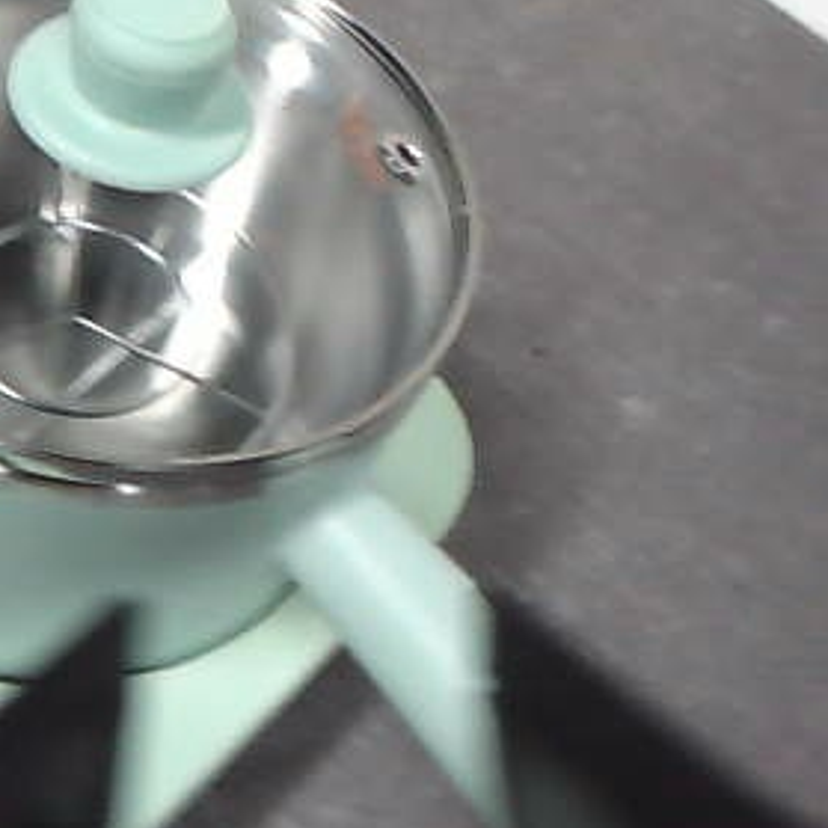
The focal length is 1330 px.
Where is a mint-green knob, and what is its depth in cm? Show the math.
Location: (126, 93)
Edge pixels: (65, 164), (227, 2)
Span in pixels = √((227 − 65)² + (164 − 2)²) = 229 px
True span ≈ 4.3 cm
Distance from the camera = focal length × true span ÷ span in pixels = 1330 × 4.3 ÷ 229 = 25.0 cm
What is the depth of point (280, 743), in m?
0.364
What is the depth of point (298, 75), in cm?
31.7
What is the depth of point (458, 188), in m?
0.297
